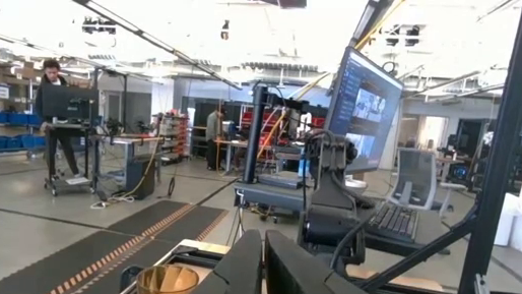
Q: fingertip offset to the cup in gripper frame?
117 millimetres left, then 263 millimetres down, then 335 millimetres forward
